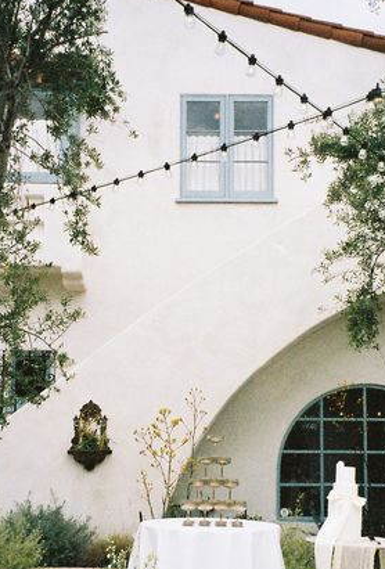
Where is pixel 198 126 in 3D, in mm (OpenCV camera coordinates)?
(90, -2192, 13494)

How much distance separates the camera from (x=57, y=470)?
1143cm

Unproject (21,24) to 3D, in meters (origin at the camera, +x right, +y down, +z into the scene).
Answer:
(-1.44, -2.19, 8.28)

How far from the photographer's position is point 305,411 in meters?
12.7

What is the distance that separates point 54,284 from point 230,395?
2954 millimetres

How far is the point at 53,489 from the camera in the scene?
11391 mm

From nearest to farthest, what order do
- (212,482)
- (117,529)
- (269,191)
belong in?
(212,482), (117,529), (269,191)

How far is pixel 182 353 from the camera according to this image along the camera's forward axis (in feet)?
38.3

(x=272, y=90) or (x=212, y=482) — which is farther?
(x=272, y=90)

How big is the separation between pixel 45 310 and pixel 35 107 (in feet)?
8.62

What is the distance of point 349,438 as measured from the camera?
12605 mm

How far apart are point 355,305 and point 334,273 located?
321 cm

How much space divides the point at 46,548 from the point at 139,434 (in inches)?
68.9

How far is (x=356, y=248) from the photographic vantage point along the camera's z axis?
28.0ft

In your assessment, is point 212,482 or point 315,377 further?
point 315,377

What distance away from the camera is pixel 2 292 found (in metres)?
10.1

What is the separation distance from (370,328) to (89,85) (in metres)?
3.21

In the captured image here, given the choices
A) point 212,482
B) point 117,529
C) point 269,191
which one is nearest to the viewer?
point 212,482

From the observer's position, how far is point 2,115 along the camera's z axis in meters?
7.98

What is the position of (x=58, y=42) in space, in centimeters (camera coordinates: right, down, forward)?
(-110, -200, 811)

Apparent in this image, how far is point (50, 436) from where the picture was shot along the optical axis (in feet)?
37.7

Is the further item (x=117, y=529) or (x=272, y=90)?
(x=272, y=90)

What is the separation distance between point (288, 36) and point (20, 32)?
637 cm
